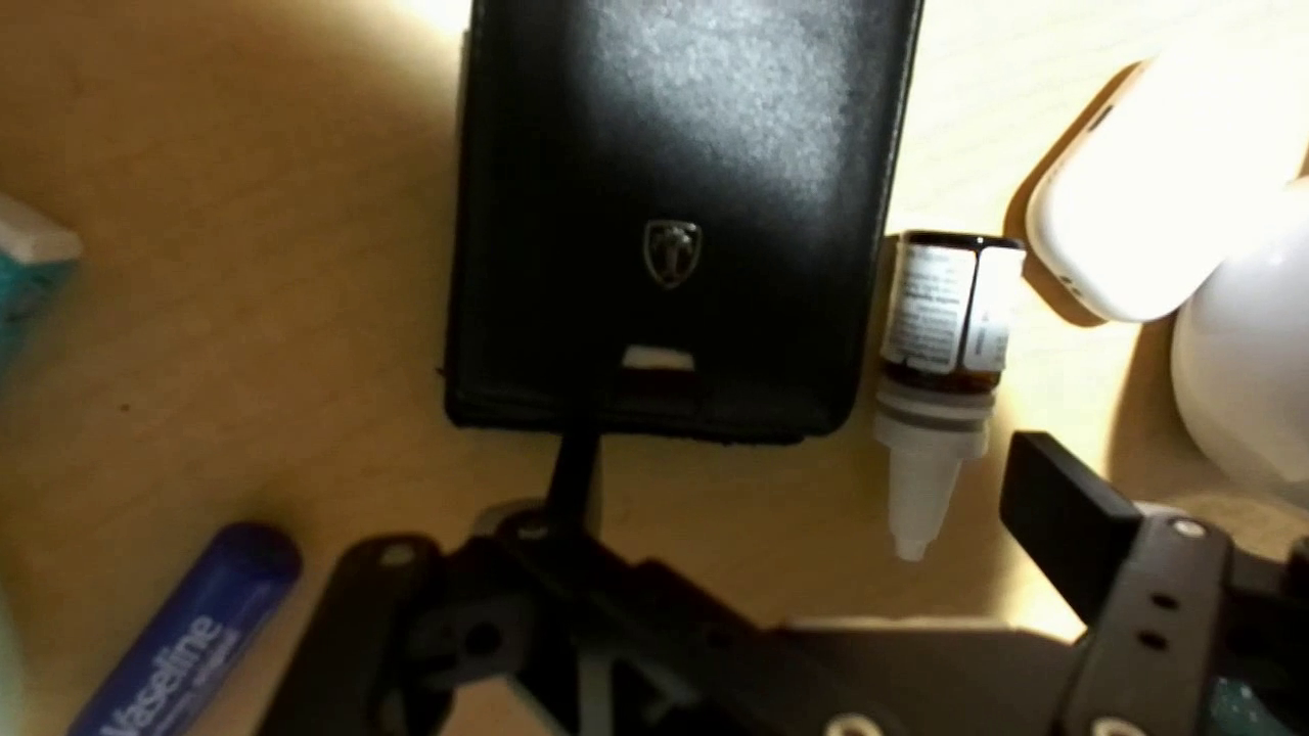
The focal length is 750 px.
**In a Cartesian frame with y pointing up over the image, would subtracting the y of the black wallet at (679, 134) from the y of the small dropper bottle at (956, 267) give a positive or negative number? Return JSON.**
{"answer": "negative"}

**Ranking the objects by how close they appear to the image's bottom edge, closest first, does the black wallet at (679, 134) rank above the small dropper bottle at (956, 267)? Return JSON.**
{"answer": "no"}

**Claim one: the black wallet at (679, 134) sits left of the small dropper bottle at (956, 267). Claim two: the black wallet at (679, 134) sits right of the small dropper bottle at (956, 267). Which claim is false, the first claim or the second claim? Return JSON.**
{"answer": "the second claim"}

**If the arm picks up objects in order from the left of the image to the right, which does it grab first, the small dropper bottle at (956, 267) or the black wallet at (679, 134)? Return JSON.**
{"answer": "the black wallet"}

